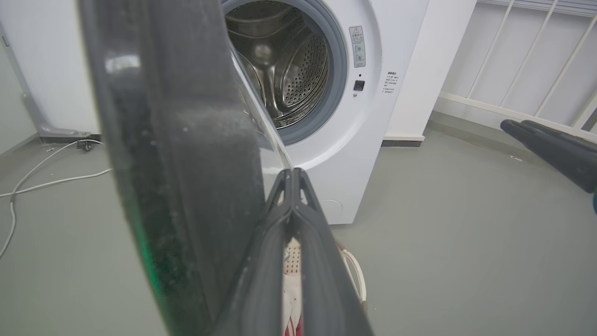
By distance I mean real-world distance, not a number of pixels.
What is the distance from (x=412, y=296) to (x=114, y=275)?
80.2 centimetres

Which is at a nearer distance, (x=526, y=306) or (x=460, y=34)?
(x=526, y=306)

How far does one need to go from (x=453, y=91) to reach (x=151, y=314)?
2.164 m

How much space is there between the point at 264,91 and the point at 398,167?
2.514ft

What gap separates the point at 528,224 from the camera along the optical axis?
89.8cm

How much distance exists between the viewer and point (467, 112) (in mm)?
1740

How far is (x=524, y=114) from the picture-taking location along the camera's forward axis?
1.524m

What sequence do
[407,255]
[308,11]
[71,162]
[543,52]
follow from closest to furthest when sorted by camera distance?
1. [308,11]
2. [407,255]
3. [71,162]
4. [543,52]

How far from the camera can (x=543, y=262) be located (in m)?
0.741

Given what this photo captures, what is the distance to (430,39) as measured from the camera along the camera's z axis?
1056 mm

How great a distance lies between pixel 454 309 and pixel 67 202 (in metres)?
1.265

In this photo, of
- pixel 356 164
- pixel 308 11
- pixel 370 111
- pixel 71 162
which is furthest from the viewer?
pixel 71 162

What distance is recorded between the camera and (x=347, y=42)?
1.562 feet

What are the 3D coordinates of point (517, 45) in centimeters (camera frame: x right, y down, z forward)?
(145.1, -76.7, 140.9)

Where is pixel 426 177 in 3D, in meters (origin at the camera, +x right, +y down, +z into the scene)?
(0.644, 0.075, 1.121)

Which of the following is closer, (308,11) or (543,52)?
(308,11)

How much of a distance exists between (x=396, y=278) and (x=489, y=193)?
76.8 centimetres

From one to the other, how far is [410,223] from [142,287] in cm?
86.7

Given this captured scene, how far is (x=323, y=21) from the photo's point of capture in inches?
17.53

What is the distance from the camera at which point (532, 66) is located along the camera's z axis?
4.600 ft

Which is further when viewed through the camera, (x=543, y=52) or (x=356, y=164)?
(x=543, y=52)

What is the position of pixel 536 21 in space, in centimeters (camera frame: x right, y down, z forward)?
(150.0, -87.9, 131.0)

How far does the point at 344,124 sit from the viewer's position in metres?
0.580
